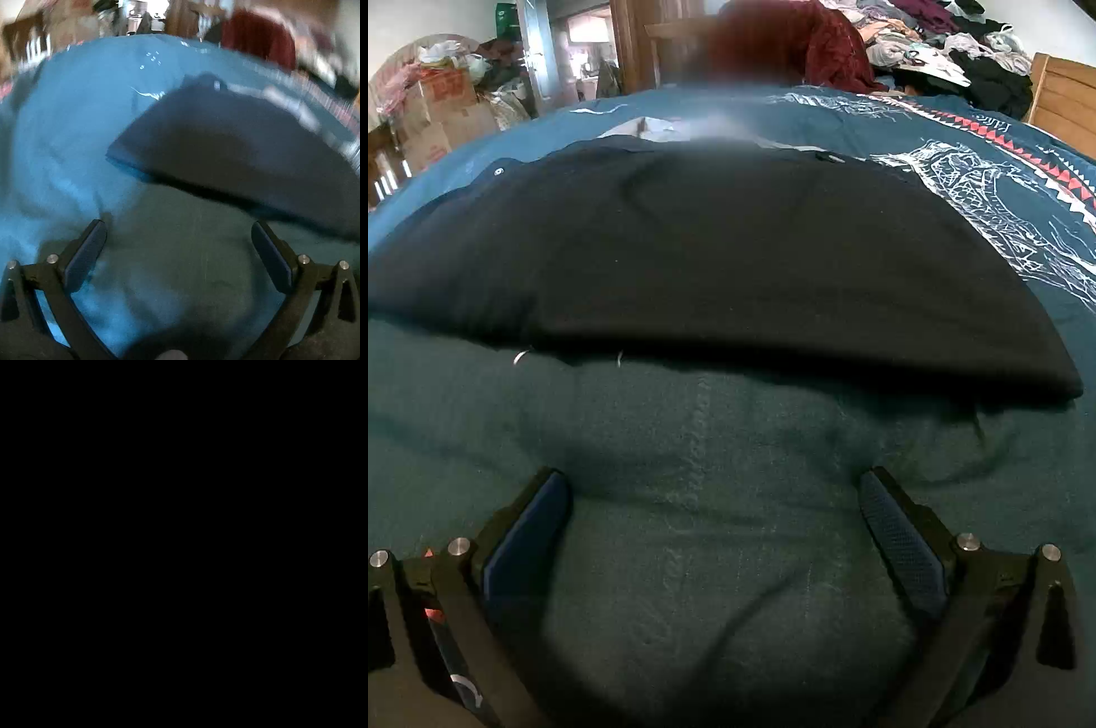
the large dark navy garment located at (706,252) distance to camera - 5.1 in
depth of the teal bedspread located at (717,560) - 3.0 in
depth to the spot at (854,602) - 2.6 in
